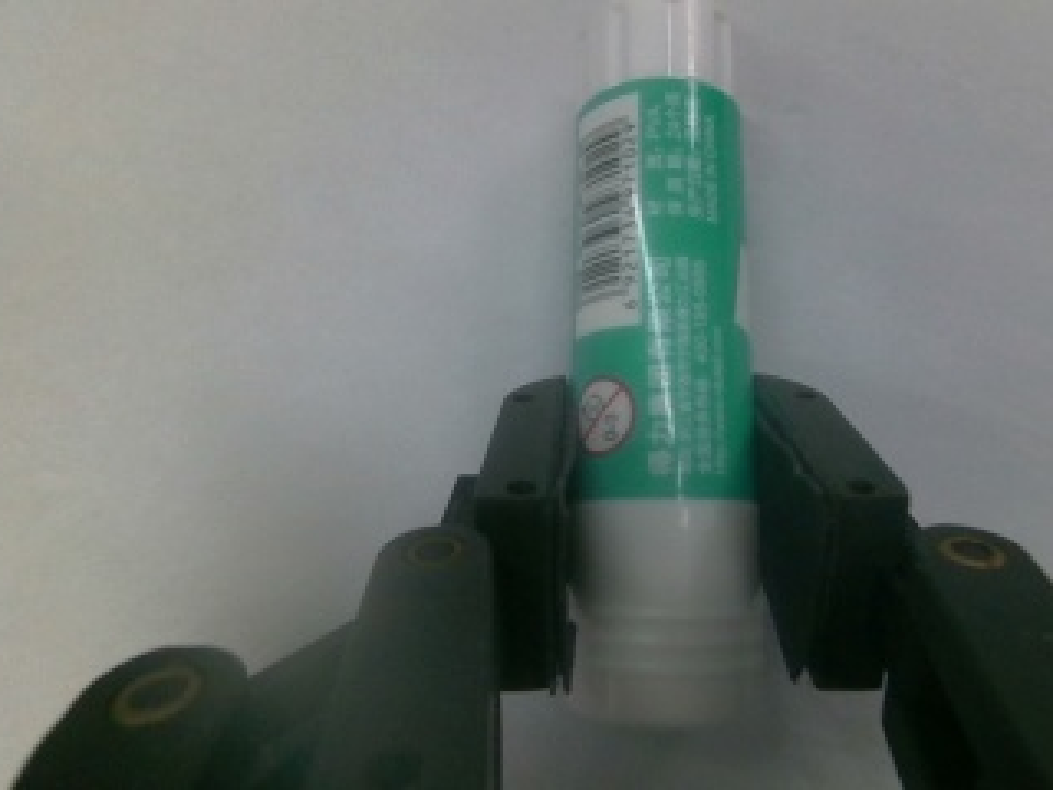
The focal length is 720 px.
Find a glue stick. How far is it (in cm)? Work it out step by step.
Pixel: (666, 580)
Opposite edges: (574, 362), (748, 364)
Size in pixels = √((748 - 574)² + (364 - 362)²) = 174 px
Real size ≈ 1.9 cm
Depth = focal length × real size / size in pixels = 720 × 1.9 / 174 = 7.9 cm
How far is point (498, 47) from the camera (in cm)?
12.4
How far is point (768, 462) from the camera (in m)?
0.08
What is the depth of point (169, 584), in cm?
11.0
